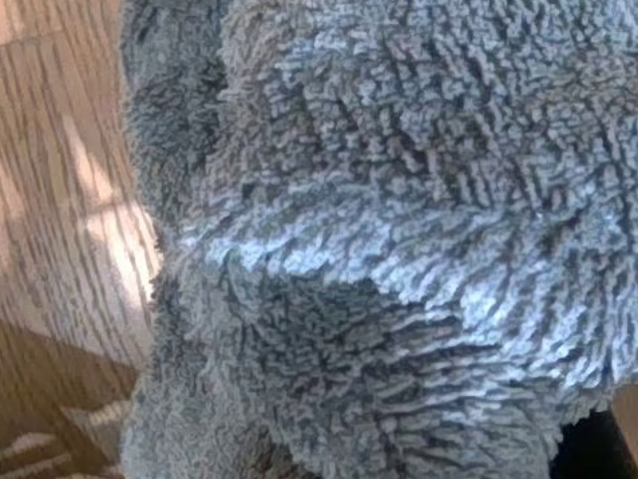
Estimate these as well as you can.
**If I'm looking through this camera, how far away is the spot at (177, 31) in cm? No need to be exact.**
14 centimeters

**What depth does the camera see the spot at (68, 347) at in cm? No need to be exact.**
48 centimeters

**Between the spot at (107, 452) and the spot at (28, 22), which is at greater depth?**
the spot at (107, 452)

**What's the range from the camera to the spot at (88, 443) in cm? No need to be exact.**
52 centimeters

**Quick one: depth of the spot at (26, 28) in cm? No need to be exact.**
40 centimeters

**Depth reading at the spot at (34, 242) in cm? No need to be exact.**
45 centimeters

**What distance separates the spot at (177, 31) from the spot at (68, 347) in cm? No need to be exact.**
38 centimeters

